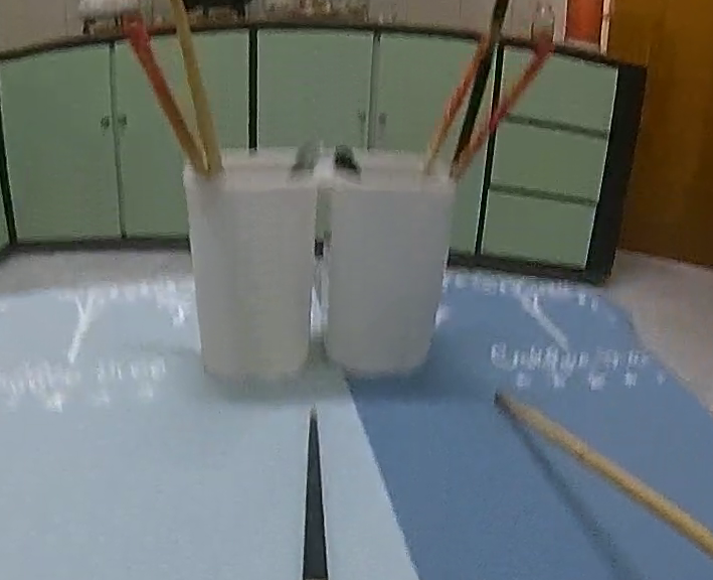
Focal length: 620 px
Please tell me the depth of pixel [229, 50] as seen from the camera. Use m.
=> 1.82 m or so.
Please tell me the depth of pixel [513, 144] as seen from the camera. Use m.
=> 1.88 m or so.
Please tell me the depth of pixel [124, 18] as seen from the camera. Use m.
=> 1.96 m or so.
Please tell me the depth of pixel [102, 268] as seen from the camera. Use m.
=> 1.95 m or so.
Please tell me the depth of pixel [149, 208] as seen from the camera. Use m.
=> 2.05 m or so.
